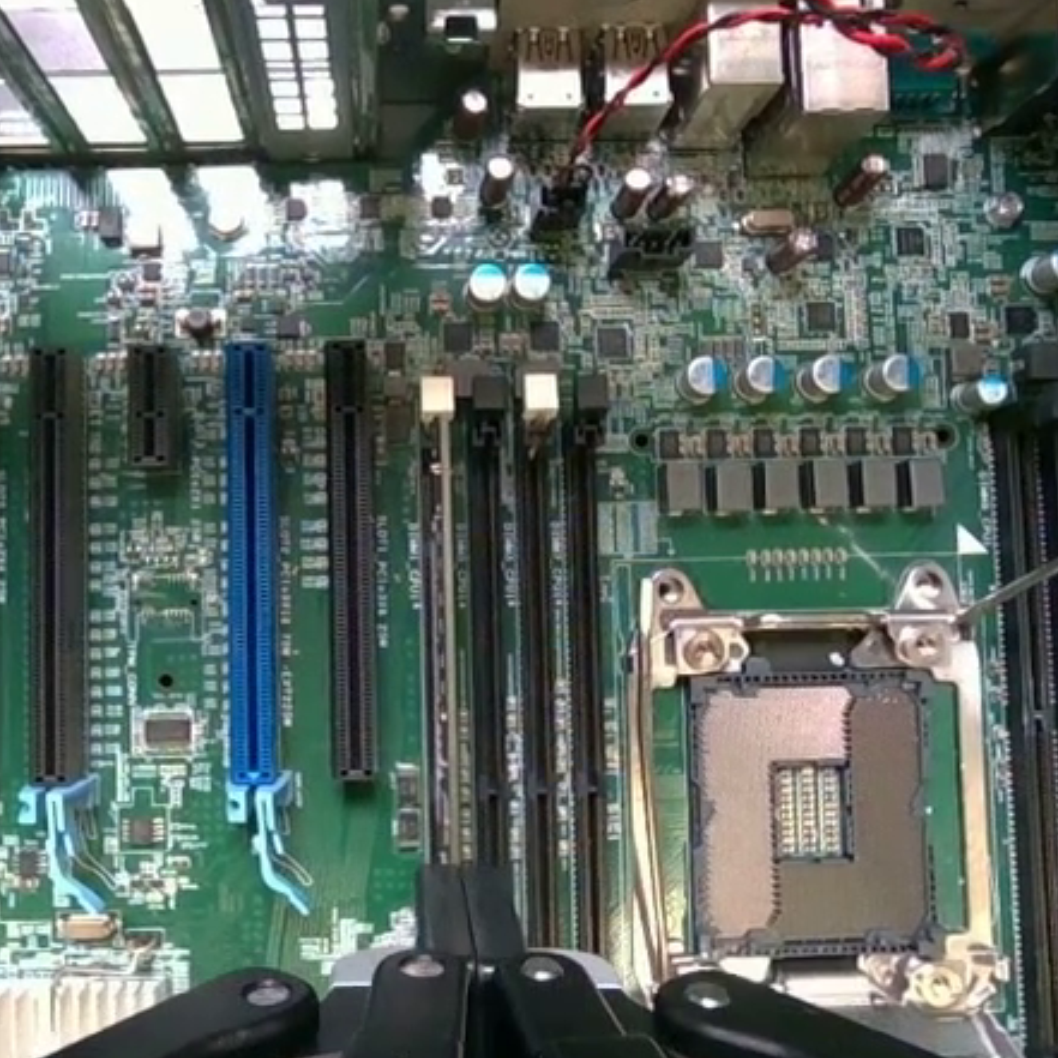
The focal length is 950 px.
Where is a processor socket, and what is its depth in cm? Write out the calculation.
Pixel: (812, 773)
Endpoints: (627, 788), (989, 788)
Apparent size = 989 - 627 = 362 px
Physical size ≈ 7.9 cm
Distance from the camera = focal length × physical size / apparent size = 950 × 7.9 / 362 = 20.7 cm
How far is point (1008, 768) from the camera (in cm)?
20.1
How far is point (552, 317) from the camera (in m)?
0.206
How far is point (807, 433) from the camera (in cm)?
20.4
